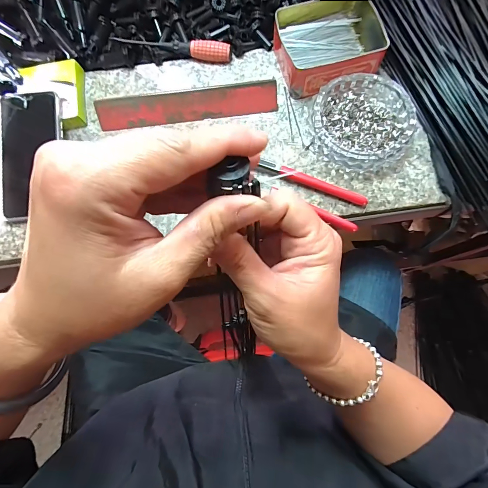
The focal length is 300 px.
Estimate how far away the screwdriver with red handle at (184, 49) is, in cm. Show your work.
Endpoints: (110, 39), (231, 51)
Physical span ≈ 16.7 cm
Span in the image = √((231 − 110)² + (51 − 39)²) = 122 px
Depth = focal length × physical span / span in the image = 300 × 16.7 / 122 = 41.1 cm
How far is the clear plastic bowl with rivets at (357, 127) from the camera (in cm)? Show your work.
Endpoints: (310, 123), (418, 123)
Physical span ≈ 13.0 cm
Span in the image = 418 − 310 = 108 px
Depth = focal length × physical span / span in the image = 300 × 13.0 / 108 = 36.1 cm
